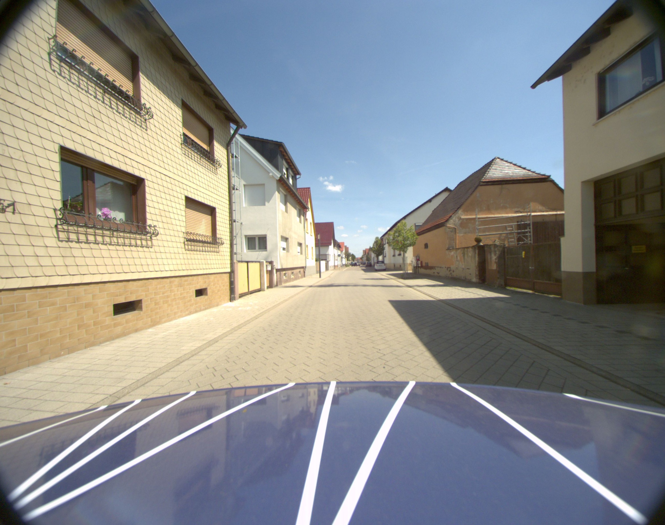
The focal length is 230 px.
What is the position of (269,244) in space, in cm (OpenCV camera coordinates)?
(-413, -134, 1487)

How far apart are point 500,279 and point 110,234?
1411 cm

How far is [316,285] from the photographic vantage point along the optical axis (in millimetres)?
16614

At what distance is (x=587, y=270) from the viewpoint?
684cm

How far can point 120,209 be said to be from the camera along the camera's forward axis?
5464mm

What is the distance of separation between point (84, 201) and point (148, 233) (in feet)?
3.95

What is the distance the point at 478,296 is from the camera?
931 centimetres

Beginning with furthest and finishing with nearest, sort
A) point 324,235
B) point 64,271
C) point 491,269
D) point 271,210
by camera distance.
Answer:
point 324,235 > point 271,210 > point 491,269 > point 64,271

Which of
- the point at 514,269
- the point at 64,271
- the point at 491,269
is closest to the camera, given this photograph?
the point at 64,271

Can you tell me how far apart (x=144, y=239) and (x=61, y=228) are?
4.29 ft

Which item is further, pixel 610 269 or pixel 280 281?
pixel 280 281

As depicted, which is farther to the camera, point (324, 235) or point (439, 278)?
point (324, 235)

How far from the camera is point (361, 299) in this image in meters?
9.67

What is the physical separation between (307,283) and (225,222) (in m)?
10.1

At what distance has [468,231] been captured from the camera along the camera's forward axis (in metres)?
17.0

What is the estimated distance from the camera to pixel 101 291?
4.56 meters

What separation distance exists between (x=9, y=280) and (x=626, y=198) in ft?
41.3

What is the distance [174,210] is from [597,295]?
12338 mm

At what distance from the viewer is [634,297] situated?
6691mm

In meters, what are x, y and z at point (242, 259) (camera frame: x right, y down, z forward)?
(-5.72, -0.33, 14.56)

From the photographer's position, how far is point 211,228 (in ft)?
27.1

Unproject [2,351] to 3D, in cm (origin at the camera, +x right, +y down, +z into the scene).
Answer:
(-459, 120, 324)

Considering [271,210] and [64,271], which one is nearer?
[64,271]
